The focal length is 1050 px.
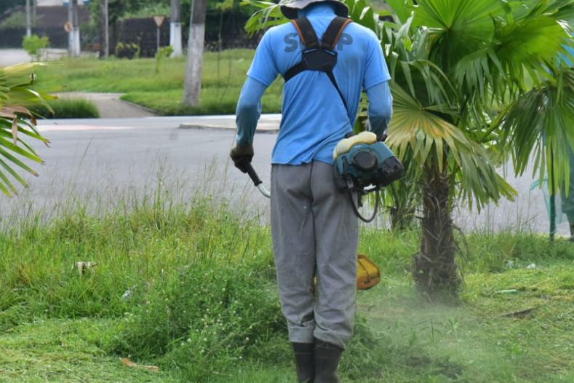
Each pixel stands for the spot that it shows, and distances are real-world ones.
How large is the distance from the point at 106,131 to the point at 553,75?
13.7 m

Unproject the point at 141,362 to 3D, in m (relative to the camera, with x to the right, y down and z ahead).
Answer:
(-0.69, 0.81, 5.02)

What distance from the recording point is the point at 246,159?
5.02 m

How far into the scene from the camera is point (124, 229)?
7.24 m

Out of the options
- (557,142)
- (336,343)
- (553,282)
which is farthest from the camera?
(553,282)

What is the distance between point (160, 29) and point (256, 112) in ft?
150

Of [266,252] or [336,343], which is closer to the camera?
[336,343]

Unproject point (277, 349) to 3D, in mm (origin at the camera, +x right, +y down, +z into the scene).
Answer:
(-48, 786, 5282)

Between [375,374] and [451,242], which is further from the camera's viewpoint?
[451,242]

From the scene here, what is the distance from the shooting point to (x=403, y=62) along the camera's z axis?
5803 millimetres

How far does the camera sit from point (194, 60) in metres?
24.2

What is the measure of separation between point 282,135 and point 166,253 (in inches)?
76.5

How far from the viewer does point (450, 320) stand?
19.2ft

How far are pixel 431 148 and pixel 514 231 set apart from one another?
2.82 meters

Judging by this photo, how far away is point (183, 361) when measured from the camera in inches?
193

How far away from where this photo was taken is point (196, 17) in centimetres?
2389

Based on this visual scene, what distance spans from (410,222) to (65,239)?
2553 mm

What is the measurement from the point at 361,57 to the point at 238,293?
1389mm

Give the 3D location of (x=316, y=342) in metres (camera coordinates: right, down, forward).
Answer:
(0.13, 0.68, 4.82)

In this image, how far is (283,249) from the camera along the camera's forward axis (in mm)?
4868

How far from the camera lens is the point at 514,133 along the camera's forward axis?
614 centimetres

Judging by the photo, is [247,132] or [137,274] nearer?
[247,132]

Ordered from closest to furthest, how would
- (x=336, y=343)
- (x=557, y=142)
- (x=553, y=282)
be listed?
(x=336, y=343), (x=557, y=142), (x=553, y=282)
